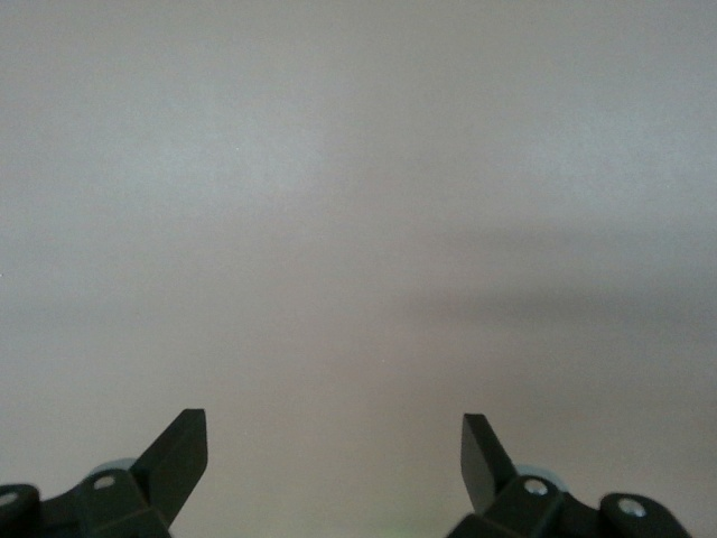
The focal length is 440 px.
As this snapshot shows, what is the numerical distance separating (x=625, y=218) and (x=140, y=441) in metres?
0.748

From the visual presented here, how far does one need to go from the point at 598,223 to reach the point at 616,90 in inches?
6.55

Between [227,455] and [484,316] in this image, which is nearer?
[484,316]

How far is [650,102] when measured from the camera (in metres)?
0.539

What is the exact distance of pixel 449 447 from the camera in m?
0.622

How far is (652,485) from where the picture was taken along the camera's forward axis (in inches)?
24.39

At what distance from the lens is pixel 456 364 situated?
1.976 ft

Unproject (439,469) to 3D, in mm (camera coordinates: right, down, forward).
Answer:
(113, 284, 628)

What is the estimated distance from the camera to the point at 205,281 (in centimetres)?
59.5

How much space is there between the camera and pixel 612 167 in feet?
1.818

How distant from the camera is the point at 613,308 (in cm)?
58.3

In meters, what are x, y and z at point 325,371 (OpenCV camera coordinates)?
(-0.051, 0.137, 0.610)

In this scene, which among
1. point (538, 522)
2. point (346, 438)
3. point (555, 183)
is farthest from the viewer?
point (346, 438)

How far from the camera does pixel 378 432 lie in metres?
0.622

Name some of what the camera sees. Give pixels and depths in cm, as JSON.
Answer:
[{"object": "table", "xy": [334, 443], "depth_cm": 62.7}]

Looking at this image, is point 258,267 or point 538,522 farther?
point 258,267

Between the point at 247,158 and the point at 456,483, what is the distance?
544mm

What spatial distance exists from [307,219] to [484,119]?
26.1 cm
